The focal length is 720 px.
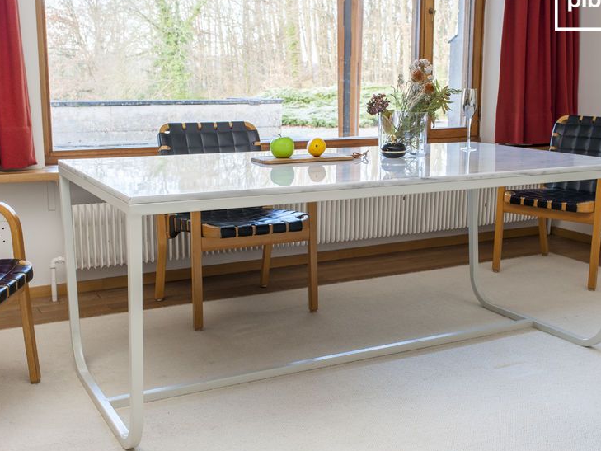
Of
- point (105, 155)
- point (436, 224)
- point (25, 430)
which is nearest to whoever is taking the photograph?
point (25, 430)

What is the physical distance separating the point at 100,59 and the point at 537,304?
245 cm

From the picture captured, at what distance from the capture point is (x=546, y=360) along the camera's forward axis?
8.89ft

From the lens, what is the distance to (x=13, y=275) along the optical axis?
2.25m

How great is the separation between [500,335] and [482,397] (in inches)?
25.1

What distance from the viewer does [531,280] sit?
3802 millimetres

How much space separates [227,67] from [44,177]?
1180 millimetres

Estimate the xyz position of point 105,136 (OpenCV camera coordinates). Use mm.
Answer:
(-994, -454, 3701)

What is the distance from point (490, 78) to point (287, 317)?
2.36 m

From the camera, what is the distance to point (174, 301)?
344 centimetres

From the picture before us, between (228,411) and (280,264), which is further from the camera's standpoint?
(280,264)

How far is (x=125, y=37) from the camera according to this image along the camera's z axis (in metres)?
3.66

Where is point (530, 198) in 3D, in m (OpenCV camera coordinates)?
(1.22, -0.14, 3.79)

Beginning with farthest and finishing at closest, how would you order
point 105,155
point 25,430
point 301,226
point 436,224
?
point 436,224 → point 105,155 → point 301,226 → point 25,430

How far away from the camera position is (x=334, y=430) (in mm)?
2171

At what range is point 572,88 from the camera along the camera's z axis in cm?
462

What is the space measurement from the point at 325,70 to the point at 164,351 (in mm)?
2100

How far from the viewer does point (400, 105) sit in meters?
2.72

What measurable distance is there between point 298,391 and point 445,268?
1.84 metres

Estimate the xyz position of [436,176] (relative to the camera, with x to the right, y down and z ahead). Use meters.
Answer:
(0.44, -0.16, 2.30)

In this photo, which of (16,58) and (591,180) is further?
(591,180)

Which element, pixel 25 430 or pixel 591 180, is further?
pixel 591 180

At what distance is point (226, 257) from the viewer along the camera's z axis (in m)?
3.93
